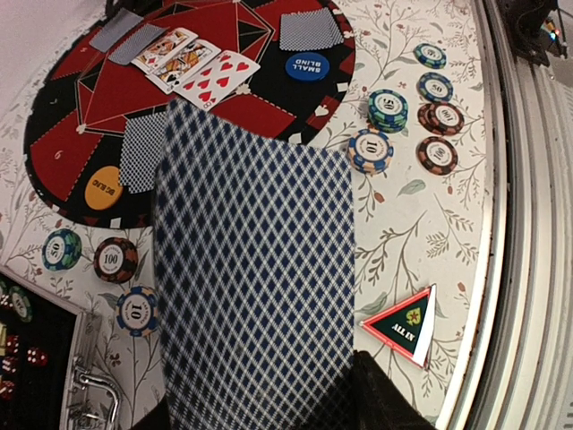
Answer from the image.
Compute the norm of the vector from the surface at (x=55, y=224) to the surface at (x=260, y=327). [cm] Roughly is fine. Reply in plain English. Around 31 cm, point to point.
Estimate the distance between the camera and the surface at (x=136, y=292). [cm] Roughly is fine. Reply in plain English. Somewhere near 21 cm.
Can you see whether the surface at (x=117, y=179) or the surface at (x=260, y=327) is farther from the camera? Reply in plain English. The surface at (x=117, y=179) sits farther back.
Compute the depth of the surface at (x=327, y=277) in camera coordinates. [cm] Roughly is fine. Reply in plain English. 8 cm or so.
